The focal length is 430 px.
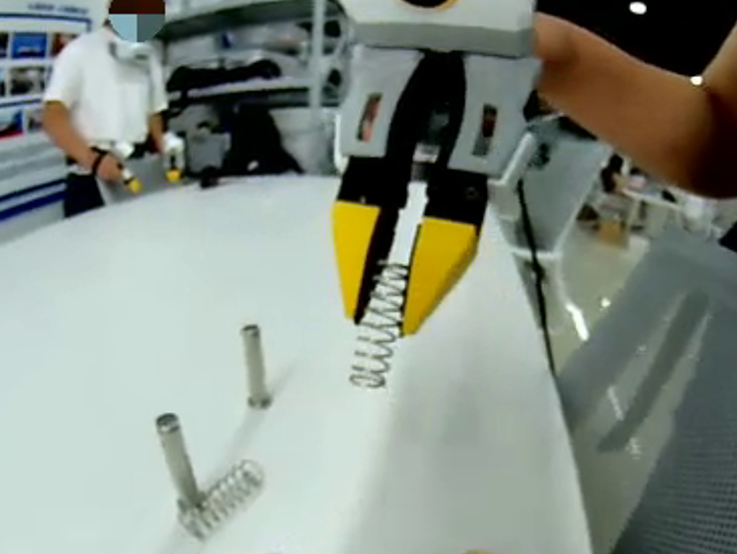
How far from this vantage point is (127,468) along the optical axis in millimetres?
204

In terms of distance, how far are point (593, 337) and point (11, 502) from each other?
43.1 cm

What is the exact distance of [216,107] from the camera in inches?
89.61

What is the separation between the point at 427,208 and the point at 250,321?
11.24 inches

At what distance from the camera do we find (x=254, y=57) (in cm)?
217.3

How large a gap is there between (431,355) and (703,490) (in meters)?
0.244

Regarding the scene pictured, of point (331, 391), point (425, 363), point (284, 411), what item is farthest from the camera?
point (425, 363)

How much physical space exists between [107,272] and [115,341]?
0.808 feet

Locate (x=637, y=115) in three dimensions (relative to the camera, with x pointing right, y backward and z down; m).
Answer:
(0.184, -0.242, -0.122)

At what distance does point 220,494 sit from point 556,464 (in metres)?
0.203

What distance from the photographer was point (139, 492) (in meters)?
0.189

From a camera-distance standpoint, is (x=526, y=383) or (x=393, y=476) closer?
(x=393, y=476)

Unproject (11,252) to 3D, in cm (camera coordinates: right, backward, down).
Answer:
(-78.3, -70.3, -10.1)

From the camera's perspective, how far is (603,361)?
293 mm

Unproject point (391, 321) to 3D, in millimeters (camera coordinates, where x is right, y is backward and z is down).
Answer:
(9, -168, 17)

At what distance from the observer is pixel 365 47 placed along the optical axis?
18.1cm

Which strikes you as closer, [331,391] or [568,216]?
[331,391]

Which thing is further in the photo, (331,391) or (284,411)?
(331,391)

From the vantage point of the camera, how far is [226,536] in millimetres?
170

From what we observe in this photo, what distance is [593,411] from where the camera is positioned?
0.286 meters

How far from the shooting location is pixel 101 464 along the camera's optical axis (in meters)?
0.204

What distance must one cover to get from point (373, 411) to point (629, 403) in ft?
0.604

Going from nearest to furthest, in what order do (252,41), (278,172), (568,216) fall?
(568,216) → (278,172) → (252,41)
